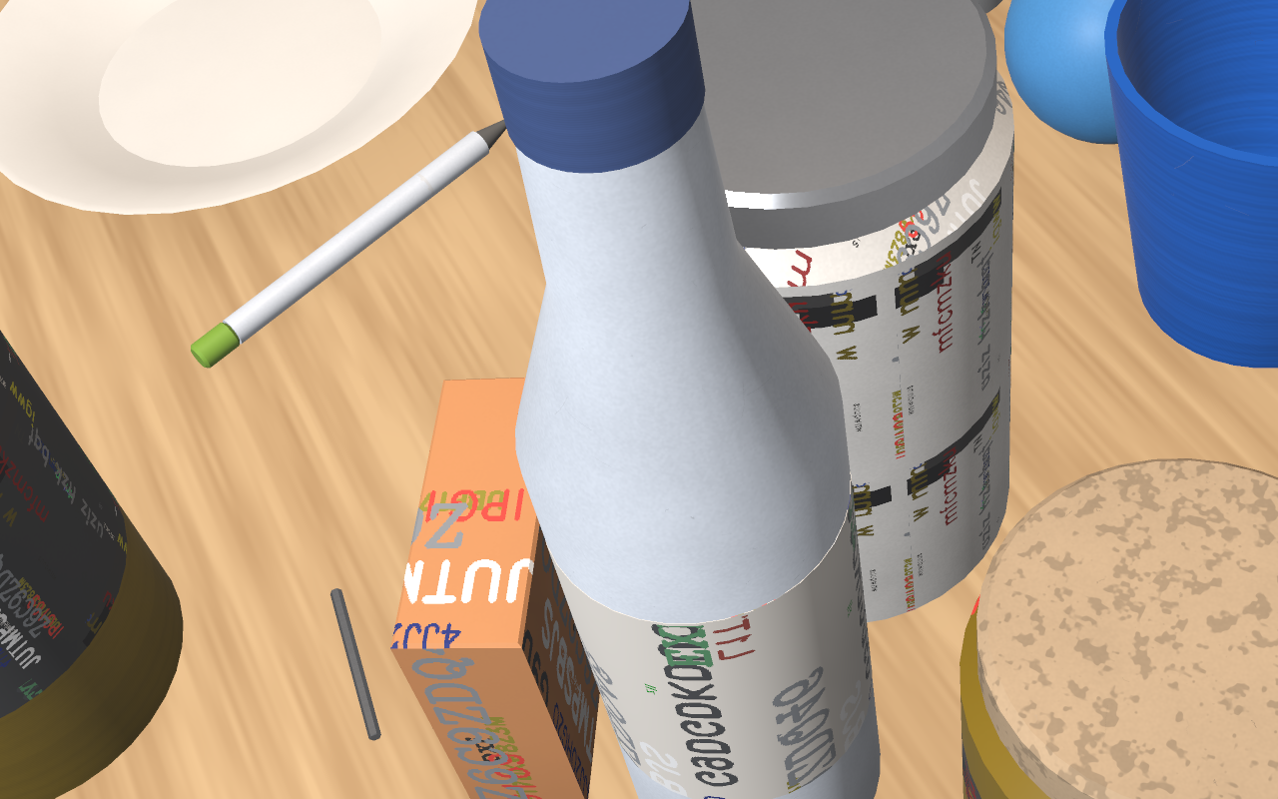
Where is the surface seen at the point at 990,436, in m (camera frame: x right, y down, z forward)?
(0.082, 0.009, 0.403)

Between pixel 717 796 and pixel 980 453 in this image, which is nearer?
pixel 717 796

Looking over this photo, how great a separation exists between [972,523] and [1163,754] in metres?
0.12

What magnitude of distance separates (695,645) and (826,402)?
0.173 ft

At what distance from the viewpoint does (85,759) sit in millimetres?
440

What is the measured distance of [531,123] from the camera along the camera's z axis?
241 mm

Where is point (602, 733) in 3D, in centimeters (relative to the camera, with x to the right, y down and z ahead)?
(-0.9, 8.3, 43.0)

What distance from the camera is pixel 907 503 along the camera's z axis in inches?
15.55

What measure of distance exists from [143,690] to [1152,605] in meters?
0.26

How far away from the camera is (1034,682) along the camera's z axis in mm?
316

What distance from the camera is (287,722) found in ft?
1.47

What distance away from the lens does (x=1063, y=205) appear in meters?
0.52

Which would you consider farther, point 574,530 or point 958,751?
point 958,751

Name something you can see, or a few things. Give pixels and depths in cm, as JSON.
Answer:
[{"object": "bottle", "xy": [679, 424], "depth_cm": 28.0}]

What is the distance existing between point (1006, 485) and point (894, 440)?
75mm

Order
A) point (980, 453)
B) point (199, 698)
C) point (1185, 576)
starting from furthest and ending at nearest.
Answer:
1. point (199, 698)
2. point (980, 453)
3. point (1185, 576)

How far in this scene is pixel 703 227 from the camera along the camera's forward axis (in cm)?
26.1

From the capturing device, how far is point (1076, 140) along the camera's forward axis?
20.92 inches
